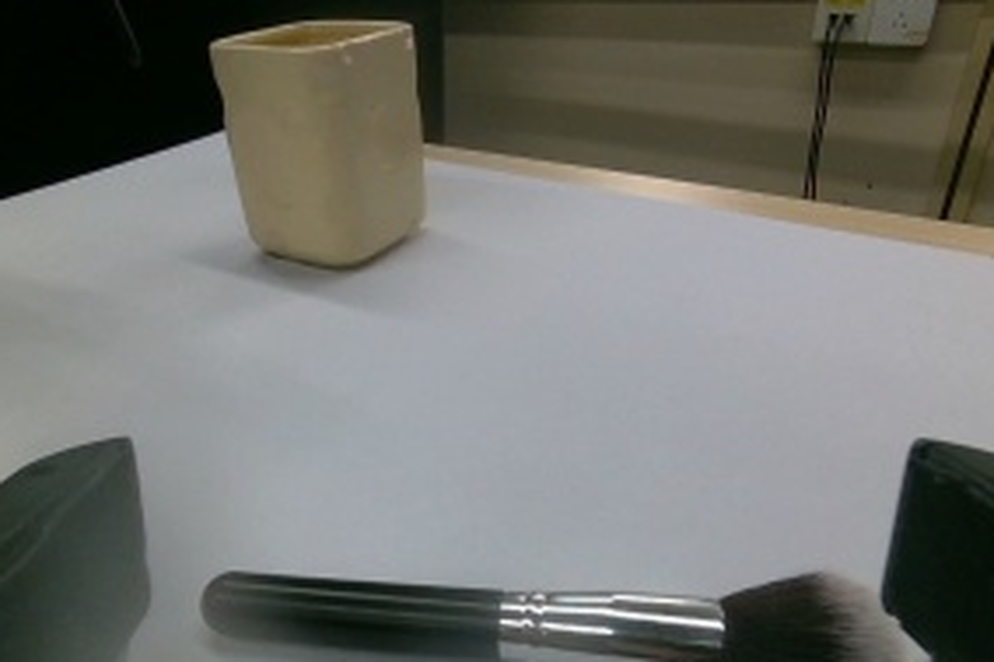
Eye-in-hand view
Query: Of the cream square cup at (316, 78) and the black brush handle at (334, 614), which lies nearer to the camera?
Result: The black brush handle.
Query: Could you tell me how far apart the makeup brush at (792, 642) and the black brush handle at (334, 614) really are? No need to be exact.
Result: 105 millimeters.
Query: Can u tell how long the black brush handle at (334, 614) is
No need to be exact.
Result: 76 millimeters.
Query: Is the breadth of the black brush handle at (334, 614) smaller than 30 millimeters?
Result: Yes.
